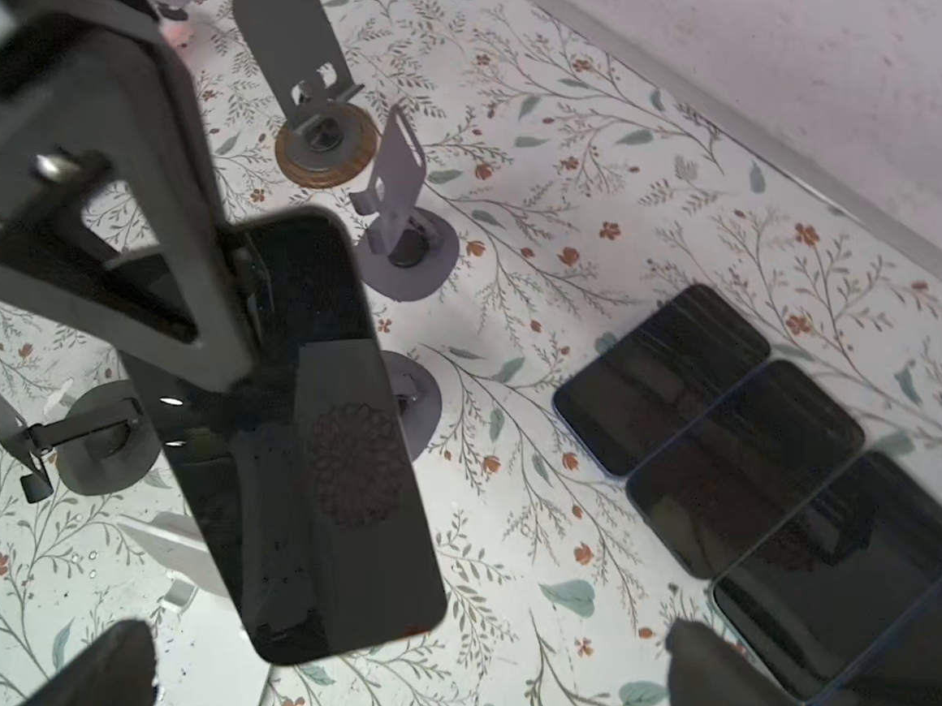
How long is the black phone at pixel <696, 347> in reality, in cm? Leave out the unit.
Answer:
14.5
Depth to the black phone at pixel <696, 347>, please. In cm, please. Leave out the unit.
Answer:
38.4
